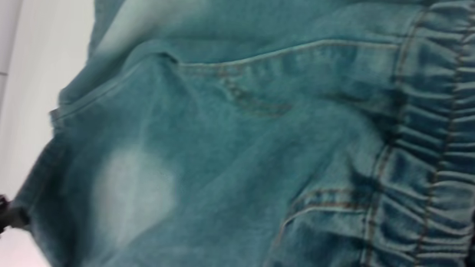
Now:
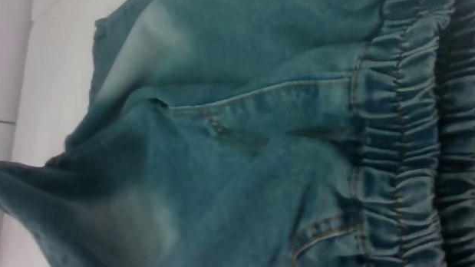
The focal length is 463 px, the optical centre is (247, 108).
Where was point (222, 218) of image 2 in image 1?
[232, 187]
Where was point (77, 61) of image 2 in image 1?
[76, 10]
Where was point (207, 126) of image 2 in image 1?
[223, 88]
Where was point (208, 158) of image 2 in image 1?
[219, 122]
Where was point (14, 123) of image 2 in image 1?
[5, 74]
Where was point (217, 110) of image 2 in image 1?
[236, 70]
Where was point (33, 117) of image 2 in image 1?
[24, 66]
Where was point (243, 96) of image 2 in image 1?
[269, 55]
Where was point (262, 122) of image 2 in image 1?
[286, 86]
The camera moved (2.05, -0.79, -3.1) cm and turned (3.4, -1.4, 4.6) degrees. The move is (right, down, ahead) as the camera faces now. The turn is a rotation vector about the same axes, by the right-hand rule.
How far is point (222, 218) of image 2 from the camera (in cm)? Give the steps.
Same point in image 1: (232, 187)
Lens distortion: small
Corrected for the turn = (232, 187) rotated by (-3.4, 1.4, -4.6) degrees = (251, 216)
Shift in x = 251 − 222 = 29 px
Pixels from centre = 251 − 247 = 4 px
Depth = (focal length × move right − pixels from centre × move ahead) ÷ shift = (463 × 2.05 − 4 × (-3.1)) ÷ 29 = (949.15 − (-12.4)) ÷ 29 = 961.55 ÷ 29 = 33.2 cm
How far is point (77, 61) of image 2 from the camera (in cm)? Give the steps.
Same point in image 1: (76, 10)
Lens distortion: small
Corrected for the turn = (76, 10) rotated by (-3.4, 1.4, -4.6) degrees = (84, 52)
Shift in y = 52 − 61 = -9 px, too small to triangulate
Depth ≈ 66.7 cm
